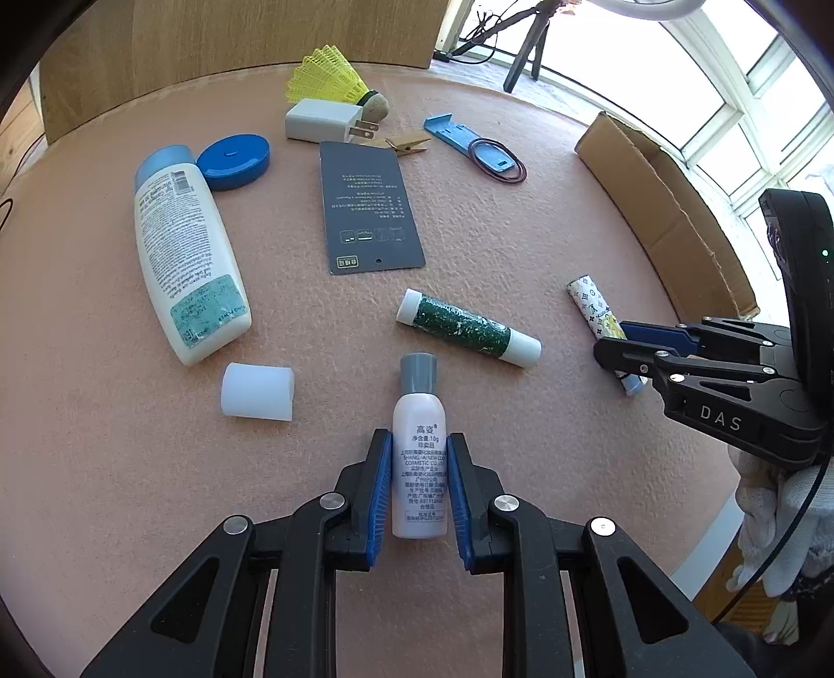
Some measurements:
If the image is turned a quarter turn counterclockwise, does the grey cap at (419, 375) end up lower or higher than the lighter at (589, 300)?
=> lower
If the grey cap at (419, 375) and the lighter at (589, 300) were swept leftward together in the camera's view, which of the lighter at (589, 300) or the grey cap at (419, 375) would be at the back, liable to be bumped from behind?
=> the lighter
